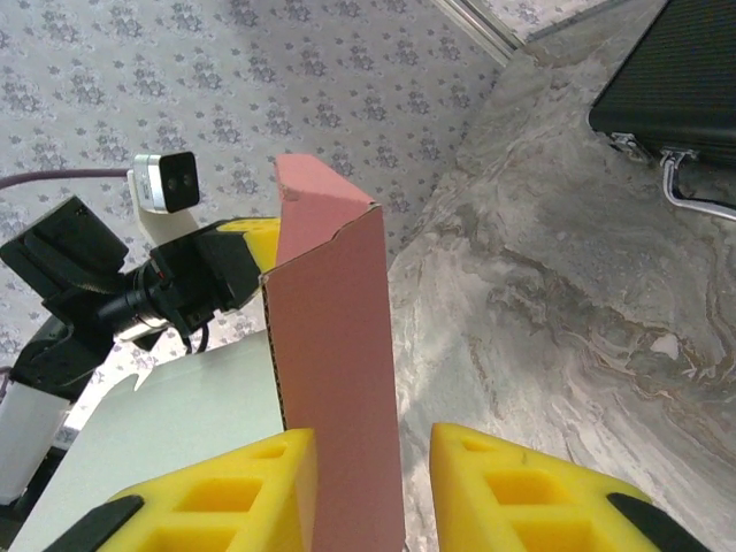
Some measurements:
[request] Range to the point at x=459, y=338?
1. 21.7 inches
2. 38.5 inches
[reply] 1
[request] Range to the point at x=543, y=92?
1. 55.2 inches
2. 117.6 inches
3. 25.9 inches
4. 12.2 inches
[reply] 3
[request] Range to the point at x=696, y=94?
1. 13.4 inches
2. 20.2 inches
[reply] 1
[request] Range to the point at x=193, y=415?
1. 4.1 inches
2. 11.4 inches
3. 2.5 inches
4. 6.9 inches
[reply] 2
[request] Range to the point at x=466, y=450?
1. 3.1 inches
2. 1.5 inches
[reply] 1
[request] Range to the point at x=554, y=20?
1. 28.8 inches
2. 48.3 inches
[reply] 1
